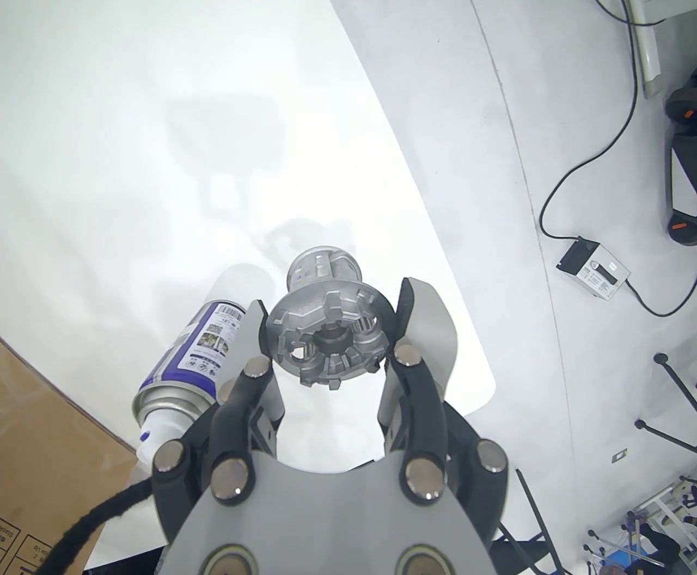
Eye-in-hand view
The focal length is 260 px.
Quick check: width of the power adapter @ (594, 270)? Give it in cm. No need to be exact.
16 cm

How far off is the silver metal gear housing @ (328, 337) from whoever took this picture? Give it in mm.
110 mm

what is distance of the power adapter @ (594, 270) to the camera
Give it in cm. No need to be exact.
89 cm

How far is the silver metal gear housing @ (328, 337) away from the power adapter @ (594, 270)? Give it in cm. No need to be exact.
121 cm

